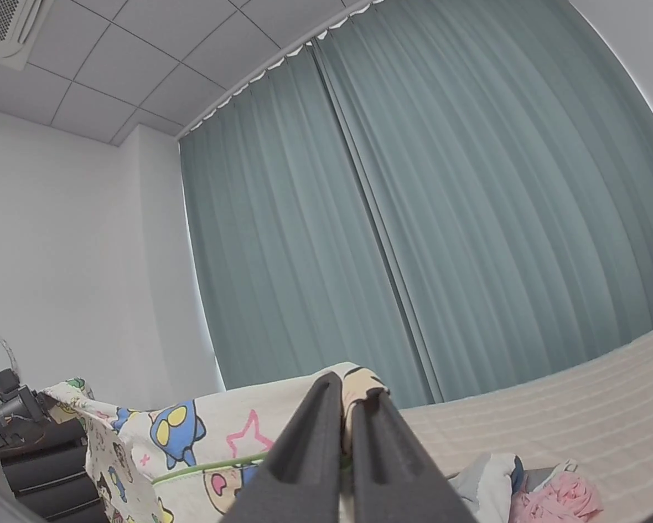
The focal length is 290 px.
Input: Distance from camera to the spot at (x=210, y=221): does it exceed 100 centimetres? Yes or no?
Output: yes
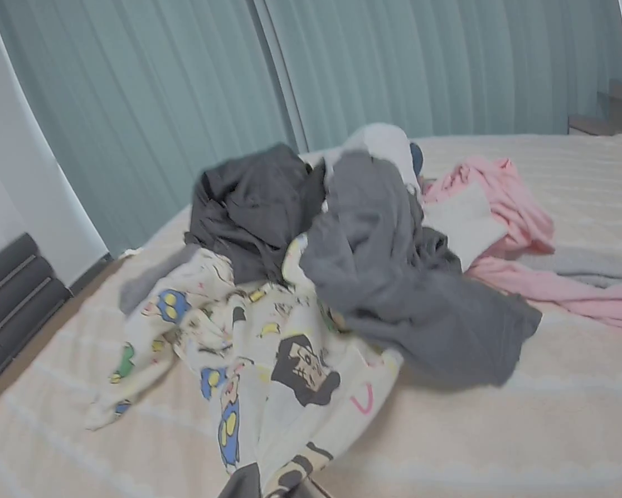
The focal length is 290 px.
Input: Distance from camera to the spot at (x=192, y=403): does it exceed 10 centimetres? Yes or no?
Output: yes
